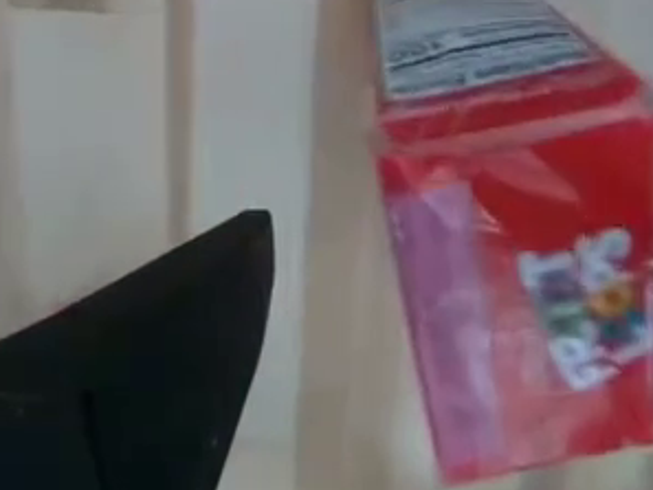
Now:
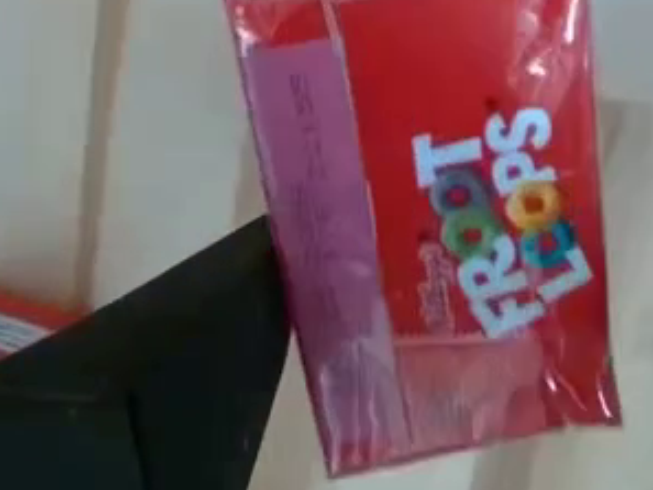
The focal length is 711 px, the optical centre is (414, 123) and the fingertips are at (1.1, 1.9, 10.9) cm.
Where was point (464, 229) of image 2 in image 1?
[557, 318]
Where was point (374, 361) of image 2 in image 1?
[485, 408]
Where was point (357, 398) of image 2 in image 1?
[470, 432]
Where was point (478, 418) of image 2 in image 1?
[562, 444]
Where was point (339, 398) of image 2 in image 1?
[456, 432]
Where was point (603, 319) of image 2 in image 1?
out of view
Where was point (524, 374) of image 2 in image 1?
[599, 414]
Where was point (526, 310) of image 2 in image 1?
[603, 372]
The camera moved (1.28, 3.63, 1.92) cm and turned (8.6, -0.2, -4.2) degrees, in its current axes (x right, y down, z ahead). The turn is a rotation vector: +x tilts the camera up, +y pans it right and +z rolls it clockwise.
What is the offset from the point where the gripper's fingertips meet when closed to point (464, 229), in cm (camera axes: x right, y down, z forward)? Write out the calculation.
In image 1: (557, 318)
Lens distortion: small
Corrected for the turn = (557, 318) rotated by (-8.6, 0.2, 4.2) degrees = (548, 450)
Disparity in y = 450 - 229 = 221 px
Pixels from centre = 450 - 123 = 327 px
Depth = (focal length * move down - pixels from centre * move ahead) / disparity = (711 * 3.63 - 327 * 1.92) / 221 = (2580.93 - 627.84) / 221 = 1953.09 / 221 = 8.8 cm
Right of the camera = (x - centre x) * depth / focal length = (464 - 414) * 8.8 / 711 = 0.6 cm
Down from the camera = (y - centre y) * depth / focal length = (229 - 123) * 8.8 / 711 = 1.3 cm
From the fingertips = (right, down, depth) - fingertips = (0.6, 1.3, 8.8) - (1.1, 1.9, 10.9) = (-0.5, -0.6, -2.1) cm
Between the fingers? maybe
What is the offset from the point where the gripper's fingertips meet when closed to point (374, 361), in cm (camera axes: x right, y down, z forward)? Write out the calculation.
In image 1: (485, 408)
Lens distortion: small
Corrected for the turn = (485, 408) rotated by (-8.6, 0.2, 4.2) degrees = (466, 546)
Disparity in y = 546 - 361 = 185 px
Pixels from centre = 546 - 123 = 423 px
Depth = (focal length * move down - pixels from centre * move ahead) / disparity = (711 * 3.63 - 423 * 1.92) / 185 = (2580.93 - 812.16) / 185 = 1768.77 / 185 = 9.6 cm
Right of the camera = (x - centre x) * depth / focal length = (374 - 414) * 9.6 / 711 = -0.5 cm
Down from the camera = (y - centre y) * depth / focal length = (361 - 123) * 9.6 / 711 = 3.2 cm
From the fingertips = (right, down, depth) - fingertips = (-0.5, 3.2, 9.6) - (1.1, 1.9, 10.9) = (-1.6, 1.3, -1.3) cm
Between the fingers? yes
